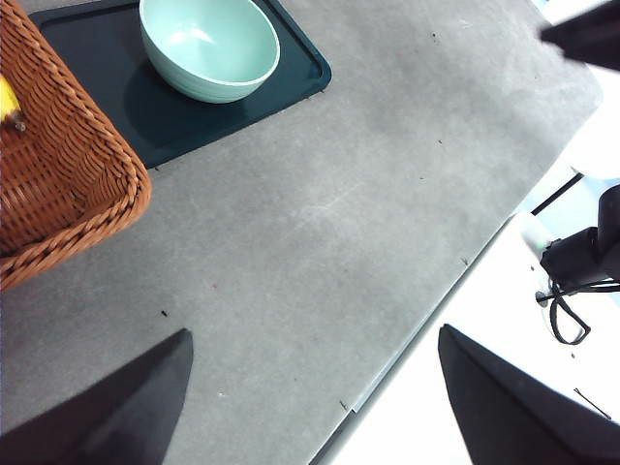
Which side should I shove the yellow banana at <12, 115> from, left or right, so it slides out of the frame across the more distant side edge? -> left
Which vertical edge of the picture, left or right, is nearest to the yellow banana at <12, 115>? -> left
